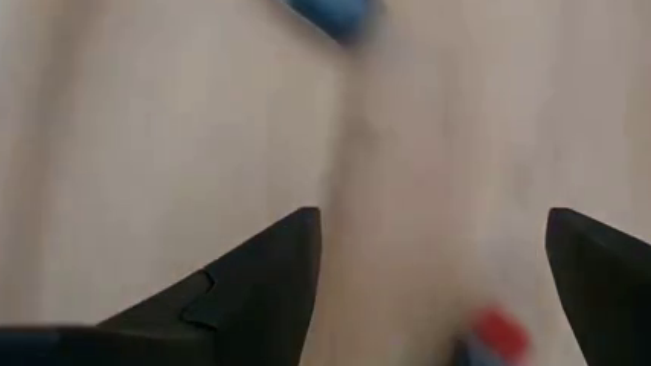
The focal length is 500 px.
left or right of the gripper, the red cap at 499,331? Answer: I'm going with right.
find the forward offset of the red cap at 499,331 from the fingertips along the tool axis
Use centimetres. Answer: Estimated 1.6 centimetres.
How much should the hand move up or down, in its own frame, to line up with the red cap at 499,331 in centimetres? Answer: About 4.0 centimetres down.
